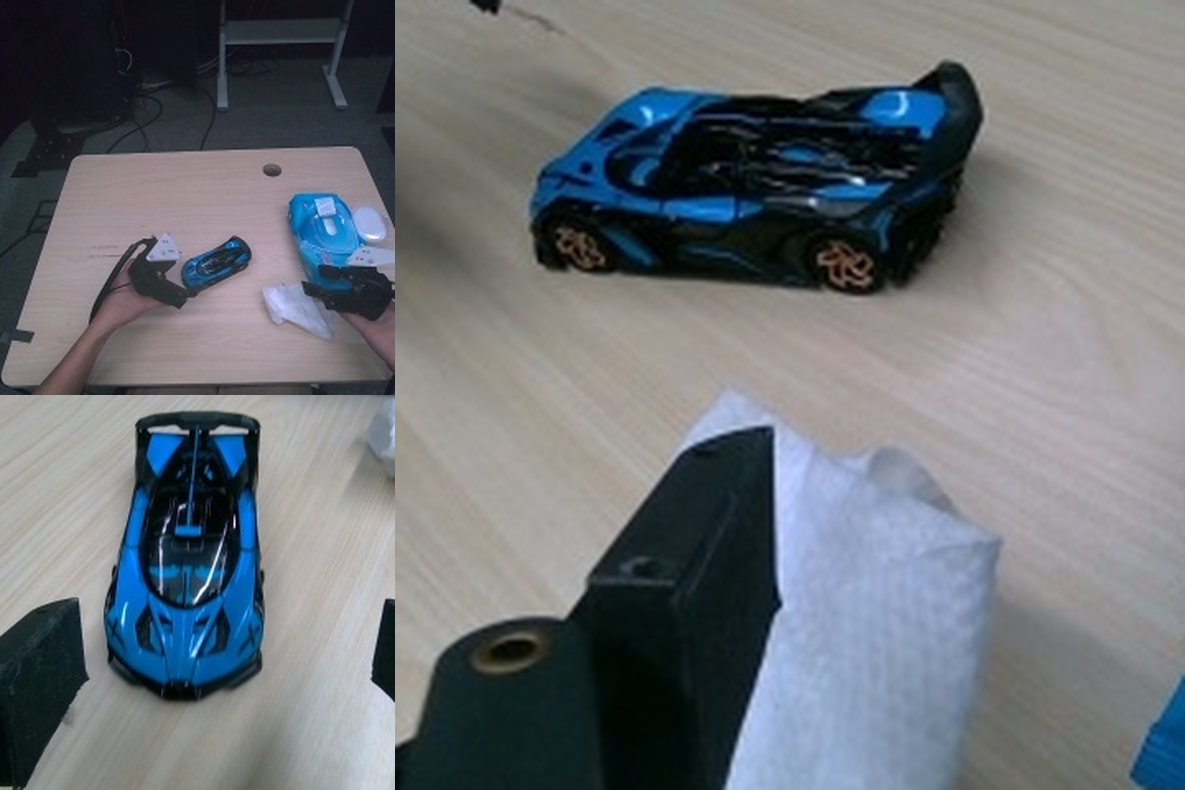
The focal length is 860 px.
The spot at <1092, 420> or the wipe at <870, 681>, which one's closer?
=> wipe at <870, 681>
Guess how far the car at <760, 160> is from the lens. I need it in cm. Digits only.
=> 25.3
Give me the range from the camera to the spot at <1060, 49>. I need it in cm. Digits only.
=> 30.3
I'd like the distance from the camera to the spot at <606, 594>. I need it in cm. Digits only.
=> 6.9
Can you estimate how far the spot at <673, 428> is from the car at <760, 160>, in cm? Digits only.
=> 8.2
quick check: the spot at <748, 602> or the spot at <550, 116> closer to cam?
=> spot at <748, 602>
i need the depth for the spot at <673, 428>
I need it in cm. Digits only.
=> 23.3
